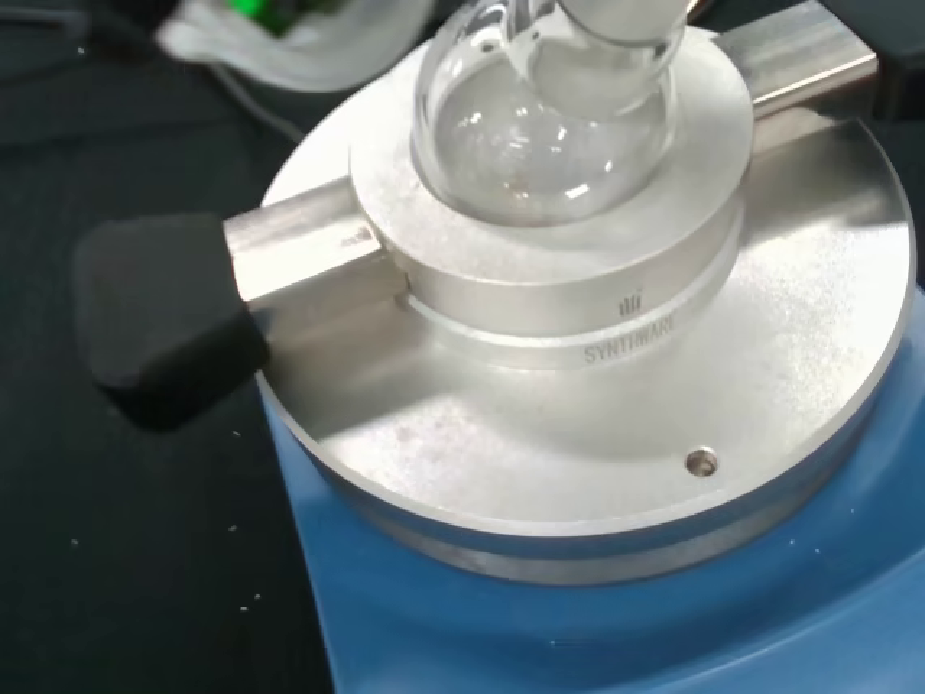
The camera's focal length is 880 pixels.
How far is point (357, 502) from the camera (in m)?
0.18
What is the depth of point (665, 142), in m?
0.16
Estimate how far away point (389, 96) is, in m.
0.19
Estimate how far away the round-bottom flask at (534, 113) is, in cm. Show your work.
Real size ≈ 5.1 cm
Opposite edges: (415, 113), (678, 113)
Size in pixels = 678 − 415 = 263 px
Depth = focal length × real size ÷ size in pixels = 880 × 5.1 ÷ 263 = 17.1 cm
